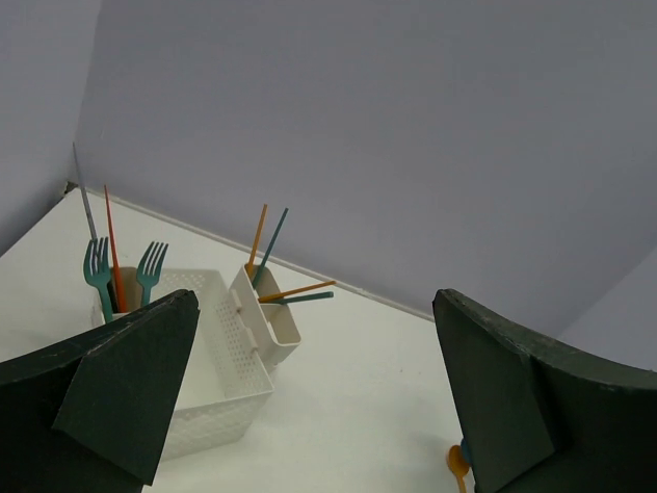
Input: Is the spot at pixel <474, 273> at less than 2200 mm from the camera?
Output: Yep.
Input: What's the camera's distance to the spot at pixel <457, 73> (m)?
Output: 0.661 m.
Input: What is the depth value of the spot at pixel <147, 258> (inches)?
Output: 15.3 in.
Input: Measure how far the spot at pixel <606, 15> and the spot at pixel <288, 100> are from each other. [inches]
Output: 20.0 in.
